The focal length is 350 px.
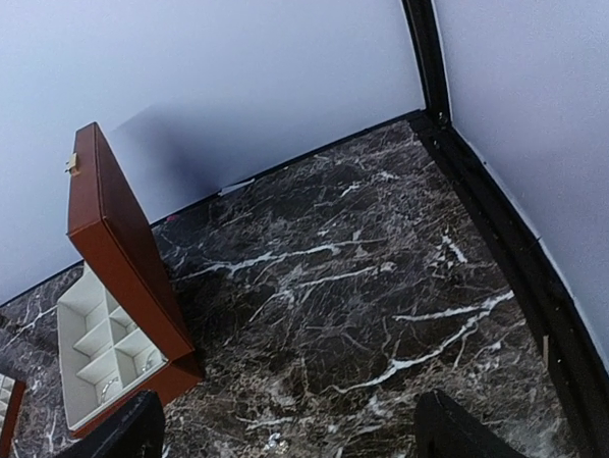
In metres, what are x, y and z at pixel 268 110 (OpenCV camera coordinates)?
(-0.049, -0.165, 0.467)

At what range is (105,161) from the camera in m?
0.296

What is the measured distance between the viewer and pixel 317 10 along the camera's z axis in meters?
0.374

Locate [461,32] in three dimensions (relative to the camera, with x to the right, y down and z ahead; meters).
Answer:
(0.184, -0.227, 0.334)

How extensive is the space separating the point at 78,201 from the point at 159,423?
7.61 inches

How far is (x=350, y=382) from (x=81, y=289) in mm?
408

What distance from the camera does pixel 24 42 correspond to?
30.6 centimetres

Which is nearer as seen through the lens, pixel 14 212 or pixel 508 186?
pixel 508 186

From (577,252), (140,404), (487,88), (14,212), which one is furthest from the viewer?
(14,212)

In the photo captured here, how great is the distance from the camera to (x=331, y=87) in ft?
1.495

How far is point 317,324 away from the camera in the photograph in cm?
34.0

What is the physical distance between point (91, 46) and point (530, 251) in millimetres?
568

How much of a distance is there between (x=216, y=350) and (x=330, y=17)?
0.420 metres

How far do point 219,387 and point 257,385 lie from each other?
0.148 feet

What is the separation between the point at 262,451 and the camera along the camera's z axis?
10.91 inches

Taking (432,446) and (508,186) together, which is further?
(508,186)

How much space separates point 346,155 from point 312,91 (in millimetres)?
101

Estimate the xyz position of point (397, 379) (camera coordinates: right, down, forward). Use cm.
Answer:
(8.2, 13.1, 27.8)

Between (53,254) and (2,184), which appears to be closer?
(2,184)

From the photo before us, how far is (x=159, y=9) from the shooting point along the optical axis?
335 mm

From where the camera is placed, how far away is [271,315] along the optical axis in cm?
36.6

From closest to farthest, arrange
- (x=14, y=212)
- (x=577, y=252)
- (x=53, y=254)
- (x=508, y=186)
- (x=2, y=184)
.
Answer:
1. (x=577, y=252)
2. (x=508, y=186)
3. (x=2, y=184)
4. (x=14, y=212)
5. (x=53, y=254)

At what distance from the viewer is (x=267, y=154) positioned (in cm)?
52.0
